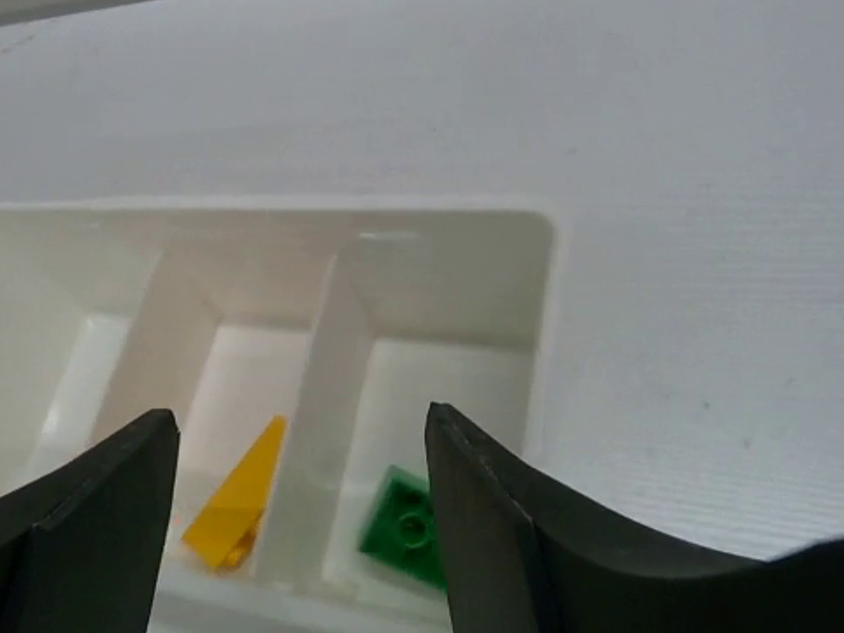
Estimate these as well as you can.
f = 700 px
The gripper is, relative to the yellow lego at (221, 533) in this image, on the right.
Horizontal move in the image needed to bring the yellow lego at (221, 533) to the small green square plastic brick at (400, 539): right.
